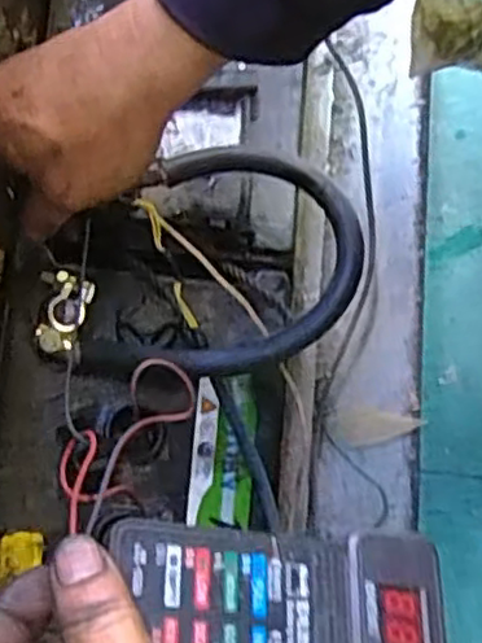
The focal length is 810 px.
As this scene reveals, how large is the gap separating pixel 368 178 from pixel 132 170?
27.3cm

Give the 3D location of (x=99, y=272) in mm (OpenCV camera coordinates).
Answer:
(-85, -29, 470)

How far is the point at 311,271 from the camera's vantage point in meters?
0.562

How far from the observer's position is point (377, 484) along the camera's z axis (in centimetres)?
54.3

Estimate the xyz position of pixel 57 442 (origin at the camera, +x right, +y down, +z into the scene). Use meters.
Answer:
(-0.105, 0.069, 0.451)

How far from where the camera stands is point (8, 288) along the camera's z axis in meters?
0.481

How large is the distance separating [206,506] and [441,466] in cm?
17.4

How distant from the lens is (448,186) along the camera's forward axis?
1.957 feet

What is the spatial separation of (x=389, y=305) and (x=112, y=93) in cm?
30.1

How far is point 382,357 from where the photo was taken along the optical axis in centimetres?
56.2

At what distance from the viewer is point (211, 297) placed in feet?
1.585

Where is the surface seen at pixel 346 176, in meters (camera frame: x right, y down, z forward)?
(0.070, -0.101, 0.585)

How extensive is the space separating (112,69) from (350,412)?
304 millimetres

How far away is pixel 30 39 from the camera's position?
57.2cm

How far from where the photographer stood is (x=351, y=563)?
0.292 meters

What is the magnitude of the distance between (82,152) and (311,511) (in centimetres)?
29.4

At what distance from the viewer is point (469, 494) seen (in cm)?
55.1

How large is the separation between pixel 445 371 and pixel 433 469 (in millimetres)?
66
